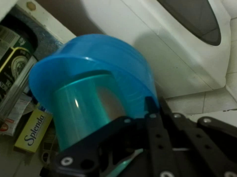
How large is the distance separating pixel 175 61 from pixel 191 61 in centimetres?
3.1

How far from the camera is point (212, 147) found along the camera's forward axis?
0.087 meters

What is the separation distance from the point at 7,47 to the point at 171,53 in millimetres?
278

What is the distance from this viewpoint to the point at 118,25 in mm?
341

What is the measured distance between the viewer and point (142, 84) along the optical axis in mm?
140

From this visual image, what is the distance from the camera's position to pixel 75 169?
0.269 feet

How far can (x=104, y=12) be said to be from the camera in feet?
1.056

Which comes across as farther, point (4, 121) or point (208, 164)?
point (4, 121)

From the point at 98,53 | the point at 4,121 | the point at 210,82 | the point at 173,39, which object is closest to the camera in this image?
the point at 98,53

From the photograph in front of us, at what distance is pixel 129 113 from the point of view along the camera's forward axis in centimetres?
18.6

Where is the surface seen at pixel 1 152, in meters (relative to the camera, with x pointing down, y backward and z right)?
(0.144, -0.409, -0.262)

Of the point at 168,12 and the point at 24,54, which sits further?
the point at 168,12

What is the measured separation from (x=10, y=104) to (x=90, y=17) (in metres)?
0.207

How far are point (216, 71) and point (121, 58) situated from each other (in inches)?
13.16

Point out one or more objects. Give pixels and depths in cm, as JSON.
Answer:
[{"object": "turquoise cup", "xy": [84, 103], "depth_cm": 15.6}, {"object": "blue bowl", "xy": [109, 48], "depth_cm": 14.5}]

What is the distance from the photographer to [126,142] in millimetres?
121

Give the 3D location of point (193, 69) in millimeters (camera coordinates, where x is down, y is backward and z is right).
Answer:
(-41, -385, 160)

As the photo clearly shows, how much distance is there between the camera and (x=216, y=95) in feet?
1.439
